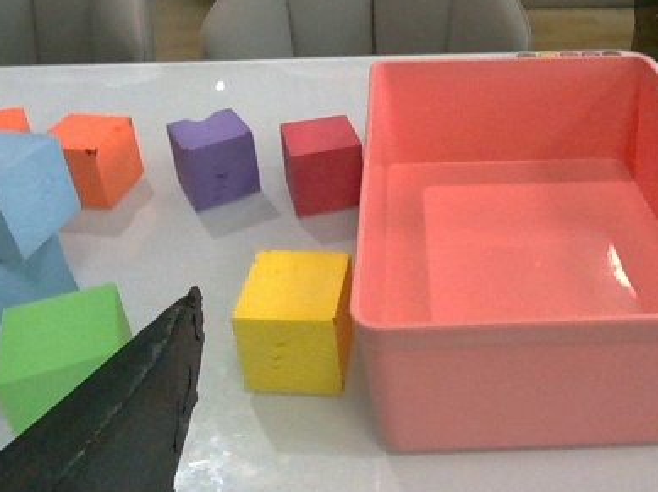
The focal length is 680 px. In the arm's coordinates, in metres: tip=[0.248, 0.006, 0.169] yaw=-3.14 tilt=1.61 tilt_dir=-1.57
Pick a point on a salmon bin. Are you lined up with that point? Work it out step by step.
Salmon bin: at (574, 251)
Spot straight below the gripper: below the picture
Offset right in the picture ≈ 0.119 m
Offset up in the picture ≈ 0.351 m
Picture right, in the arm's axes = (cos(yaw), sin(yaw)) = (cos(-3.14), sin(-3.14)) = (-1.000, -0.002)
Picture up, in the arm's axes = (-sin(yaw), cos(yaw)) = (0.002, -1.000)
Move = offset right · picture right + offset up · picture up = 0.119 · (-1.000, -0.002) + 0.351 · (0.002, -1.000) = (-0.118, -0.351) m
Target = tip + move = (0.248, 0.006) + (-0.118, -0.351) = (0.130, -0.345) m
Length of the move = √((-0.118)² + (-0.351)²) = 0.370 m
Lined up (within 0.02 m)? 0.370 ≥ 0.02, so no
